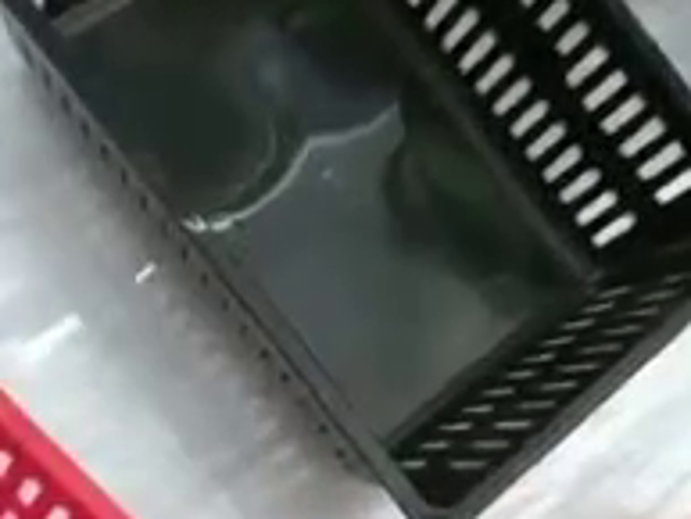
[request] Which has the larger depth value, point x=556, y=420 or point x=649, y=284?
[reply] I'd go with point x=649, y=284.
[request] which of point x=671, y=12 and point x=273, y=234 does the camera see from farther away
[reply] I'd go with point x=671, y=12.
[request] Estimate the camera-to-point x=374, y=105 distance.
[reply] Somewhere near 29 centimetres.
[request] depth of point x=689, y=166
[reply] Around 26 centimetres.
